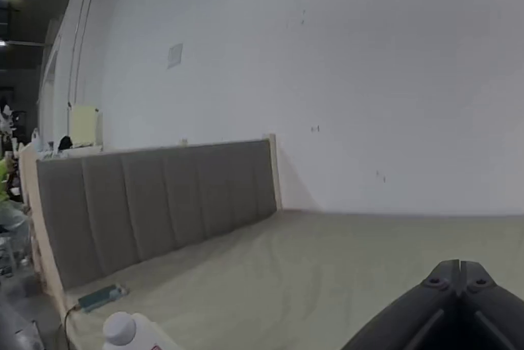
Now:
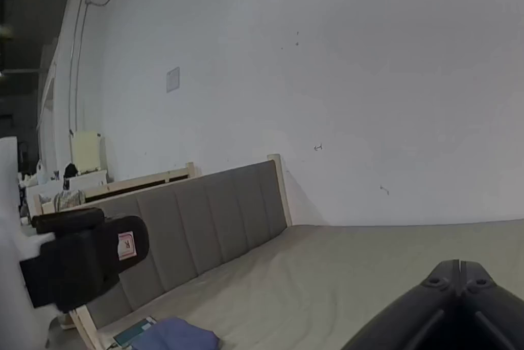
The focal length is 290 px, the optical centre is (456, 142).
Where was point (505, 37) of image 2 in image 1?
[515, 25]
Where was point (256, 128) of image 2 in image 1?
[254, 107]
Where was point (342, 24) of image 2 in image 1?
[350, 5]
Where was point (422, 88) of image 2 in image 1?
[427, 72]
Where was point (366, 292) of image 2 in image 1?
[352, 276]
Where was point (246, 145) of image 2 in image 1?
[242, 124]
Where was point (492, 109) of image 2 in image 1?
[498, 97]
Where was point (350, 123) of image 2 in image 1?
[350, 104]
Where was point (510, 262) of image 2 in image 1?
[511, 253]
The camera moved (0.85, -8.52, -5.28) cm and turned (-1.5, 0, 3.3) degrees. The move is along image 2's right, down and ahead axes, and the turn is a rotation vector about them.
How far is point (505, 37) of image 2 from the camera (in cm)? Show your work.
Match in image 1: (515, 25)
Lens distortion: too large to triangulate
Depth: about 120.4 cm
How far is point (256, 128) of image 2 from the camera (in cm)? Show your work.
Match in image 1: (254, 107)
Lens distortion: too large to triangulate
Depth: about 139.8 cm
